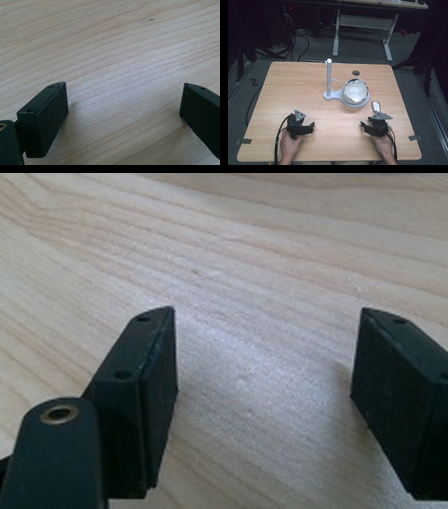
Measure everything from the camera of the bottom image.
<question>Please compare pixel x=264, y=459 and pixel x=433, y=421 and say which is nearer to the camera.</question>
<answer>That's pixel x=433, y=421.</answer>
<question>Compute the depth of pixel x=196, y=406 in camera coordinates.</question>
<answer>Close to 10.8 centimeters.</answer>
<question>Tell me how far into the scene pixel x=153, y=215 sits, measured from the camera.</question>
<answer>Close to 14.0 centimeters.</answer>
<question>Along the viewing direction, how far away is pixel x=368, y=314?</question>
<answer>Looks like 9.1 centimeters.</answer>
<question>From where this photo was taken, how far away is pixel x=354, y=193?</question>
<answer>About 14.1 centimeters from the camera.</answer>
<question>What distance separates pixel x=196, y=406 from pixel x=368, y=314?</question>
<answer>It's about 4.7 centimeters.</answer>
